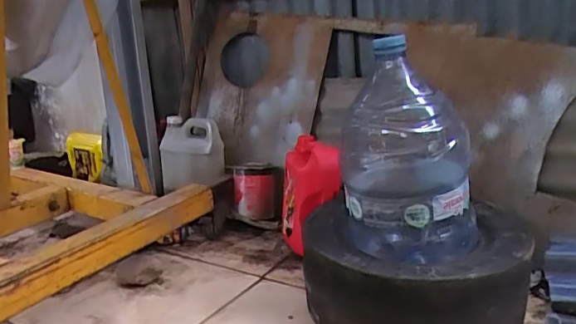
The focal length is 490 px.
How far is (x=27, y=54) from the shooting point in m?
1.133

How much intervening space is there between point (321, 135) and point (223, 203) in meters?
0.344

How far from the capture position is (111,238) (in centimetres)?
105.1

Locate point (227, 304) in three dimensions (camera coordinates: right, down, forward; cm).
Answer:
(-12.9, 30.6, 105.3)

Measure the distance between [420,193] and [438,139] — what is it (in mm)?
95

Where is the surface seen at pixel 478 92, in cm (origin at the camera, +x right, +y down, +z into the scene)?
(44.8, -16.3, 115.3)

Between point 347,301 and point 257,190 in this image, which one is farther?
point 257,190

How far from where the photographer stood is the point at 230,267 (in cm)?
125.3

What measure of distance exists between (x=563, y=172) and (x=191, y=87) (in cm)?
118.7

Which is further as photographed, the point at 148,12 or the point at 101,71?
the point at 148,12

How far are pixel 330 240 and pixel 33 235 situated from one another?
0.990 meters

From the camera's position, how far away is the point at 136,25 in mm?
1596

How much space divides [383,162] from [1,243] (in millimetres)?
1180

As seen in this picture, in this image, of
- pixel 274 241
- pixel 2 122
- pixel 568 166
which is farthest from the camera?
pixel 274 241

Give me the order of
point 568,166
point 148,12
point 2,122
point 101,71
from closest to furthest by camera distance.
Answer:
point 568,166
point 2,122
point 101,71
point 148,12

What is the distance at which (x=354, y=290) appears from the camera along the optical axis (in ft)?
2.755

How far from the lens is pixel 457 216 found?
2.877 feet

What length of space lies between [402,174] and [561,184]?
1.315 ft

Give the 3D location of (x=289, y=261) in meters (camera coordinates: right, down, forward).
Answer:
(0.003, 0.252, 1.247)

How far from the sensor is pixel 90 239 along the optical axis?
3.366ft

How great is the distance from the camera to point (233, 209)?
1.437 metres

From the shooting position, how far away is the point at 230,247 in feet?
4.419

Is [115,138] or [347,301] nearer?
[347,301]
